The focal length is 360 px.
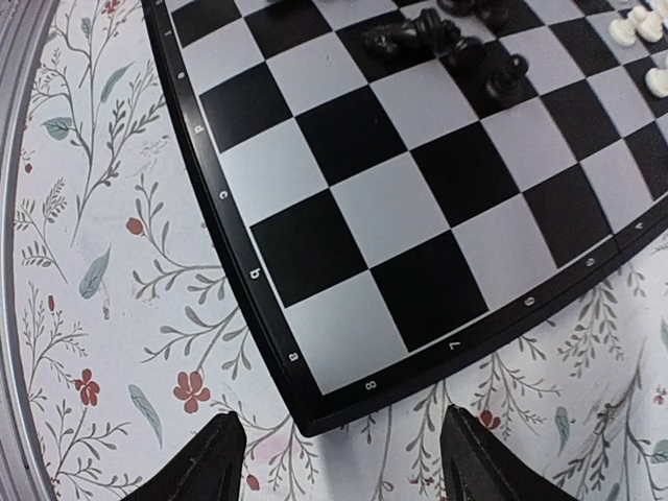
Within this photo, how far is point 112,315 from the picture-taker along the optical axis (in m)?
0.142

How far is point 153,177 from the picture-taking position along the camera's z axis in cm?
14.8

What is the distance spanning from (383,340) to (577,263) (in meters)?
0.079

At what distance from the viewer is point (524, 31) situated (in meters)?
0.125

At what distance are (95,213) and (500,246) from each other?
181 millimetres

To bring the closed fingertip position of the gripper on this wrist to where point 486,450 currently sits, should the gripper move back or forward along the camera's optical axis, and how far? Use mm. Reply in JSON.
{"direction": "back", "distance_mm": 26}

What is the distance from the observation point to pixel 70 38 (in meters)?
0.170

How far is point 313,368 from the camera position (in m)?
0.116

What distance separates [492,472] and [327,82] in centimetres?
13.6

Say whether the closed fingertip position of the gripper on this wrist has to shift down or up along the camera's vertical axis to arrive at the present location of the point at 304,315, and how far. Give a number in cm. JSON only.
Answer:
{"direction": "up", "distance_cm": 2.9}

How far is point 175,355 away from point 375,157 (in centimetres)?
11.4

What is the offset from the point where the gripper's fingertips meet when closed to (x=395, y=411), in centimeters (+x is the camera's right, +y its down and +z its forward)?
(2.2, 1.2, 3.5)

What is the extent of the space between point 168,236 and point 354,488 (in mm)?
134

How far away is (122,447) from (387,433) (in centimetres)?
12.7

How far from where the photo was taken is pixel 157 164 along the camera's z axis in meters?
0.149

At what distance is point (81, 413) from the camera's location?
5.40 inches

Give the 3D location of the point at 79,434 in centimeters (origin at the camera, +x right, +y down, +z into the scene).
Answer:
(-13.5, 9.8, 13.6)

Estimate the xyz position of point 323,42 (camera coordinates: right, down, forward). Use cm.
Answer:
(-0.5, -8.5, 13.1)

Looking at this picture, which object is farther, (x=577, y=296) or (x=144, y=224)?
(x=144, y=224)

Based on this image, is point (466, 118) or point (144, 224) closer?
point (466, 118)

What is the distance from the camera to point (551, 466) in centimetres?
11.8

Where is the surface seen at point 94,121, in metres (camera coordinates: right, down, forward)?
(-0.133, -0.070, 0.156)

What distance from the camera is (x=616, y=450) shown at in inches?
4.52

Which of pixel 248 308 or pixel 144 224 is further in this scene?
pixel 144 224

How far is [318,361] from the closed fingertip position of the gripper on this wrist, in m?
0.028
